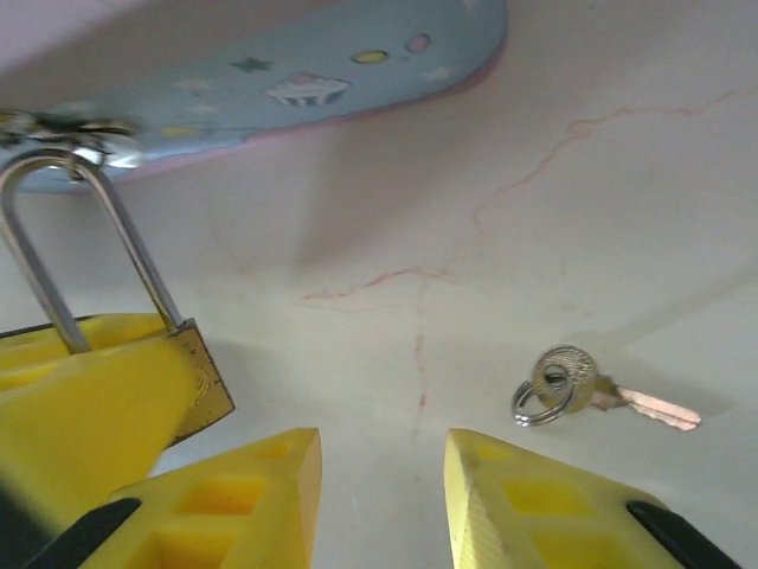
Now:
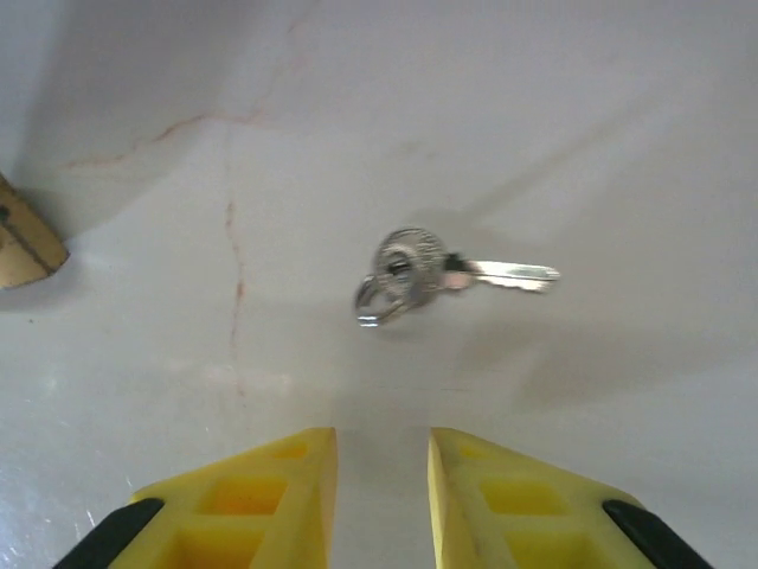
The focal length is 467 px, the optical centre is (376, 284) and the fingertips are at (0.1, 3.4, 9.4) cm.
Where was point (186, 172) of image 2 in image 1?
[388, 310]
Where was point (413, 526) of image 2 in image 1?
out of view
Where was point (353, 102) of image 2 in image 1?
[521, 265]
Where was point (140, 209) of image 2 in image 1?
[351, 333]
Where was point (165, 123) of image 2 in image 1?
[375, 274]
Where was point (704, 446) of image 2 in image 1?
out of view
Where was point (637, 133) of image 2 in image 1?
out of view
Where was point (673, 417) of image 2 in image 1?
out of view
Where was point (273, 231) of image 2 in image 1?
[451, 356]
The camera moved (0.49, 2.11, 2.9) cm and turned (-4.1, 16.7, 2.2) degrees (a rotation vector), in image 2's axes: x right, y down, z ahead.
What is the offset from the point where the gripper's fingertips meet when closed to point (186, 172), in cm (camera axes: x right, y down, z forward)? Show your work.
Match in image 1: (388, 310)
Lens distortion: small
Corrected for the turn = (388, 310) rotated by (4.1, -16.7, -2.2) degrees = (249, 279)
Shift in y = 279 - 172 = 107 px
Pixels from centre = 279 - 284 = -5 px
Depth = (focal length * move down - pixels from centre * move ahead) / shift = (467 * 2.11 - (-5) * 2.9) / 107 = (985.37 - (-14.5)) / 107 = 999.87 / 107 = 9.3 cm
Right of the camera = (x - centre x) * depth / focal length = (186 - 376) * 9.3 / 467 = -3.8 cm
Down from the camera = (y - centre y) * depth / focal length = (172 - 284) * 9.3 / 467 = -2.2 cm
From the fingertips = (right, down, depth) - fingertips = (-3.8, -2.2, 9.3) - (0.1, 3.4, 9.4) = (-3.9, -5.6, -0.1) cm
Between the fingers? no
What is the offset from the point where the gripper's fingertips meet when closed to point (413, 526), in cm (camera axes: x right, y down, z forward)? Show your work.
Match in image 1: out of view, so can't triangulate
Estimated depth ≈ 10.5 cm
Right of the camera = (x - centre x) * depth / focal length = (413 - 376) * 10.5 / 467 = 0.8 cm
Down from the camera = (y - centre y) * depth / focal length = (526 - 284) * 10.5 / 467 = 5.4 cm
From the fingertips = (right, down, depth) - fingertips = (0.8, 5.4, 10.5) - (0.1, 3.4, 9.4) = (0.7, 2.0, 1.1) cm
Between the fingers? no
